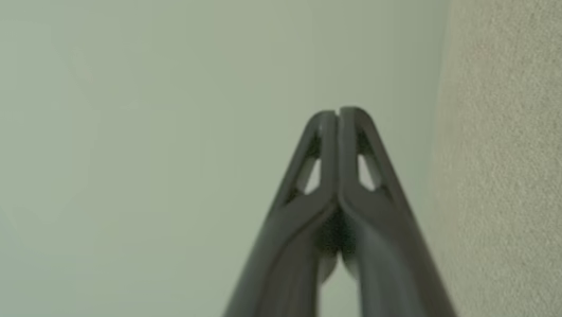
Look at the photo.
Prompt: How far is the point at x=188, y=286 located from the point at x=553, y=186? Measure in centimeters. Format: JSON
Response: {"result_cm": 90.7}

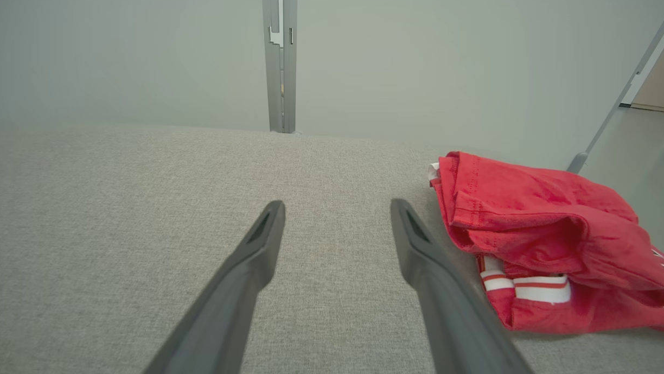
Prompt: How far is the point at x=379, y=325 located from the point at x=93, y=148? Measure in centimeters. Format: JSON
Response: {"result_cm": 42.3}

